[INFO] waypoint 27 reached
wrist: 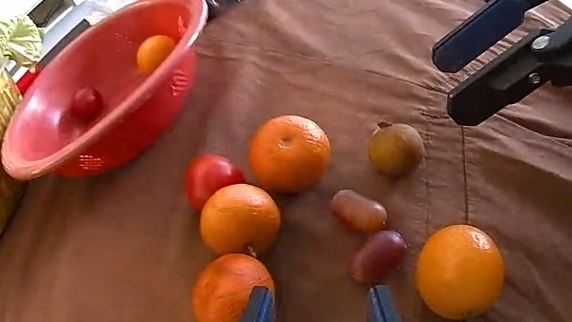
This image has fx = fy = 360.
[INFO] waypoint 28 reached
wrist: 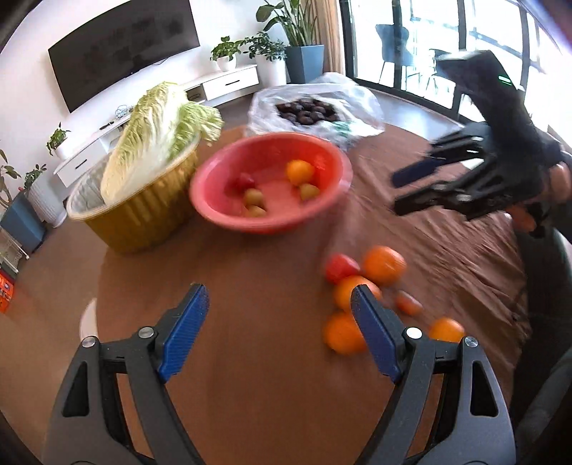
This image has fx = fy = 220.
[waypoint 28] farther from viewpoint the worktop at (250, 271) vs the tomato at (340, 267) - The worktop.
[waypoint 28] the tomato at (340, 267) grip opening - 3.2 cm.
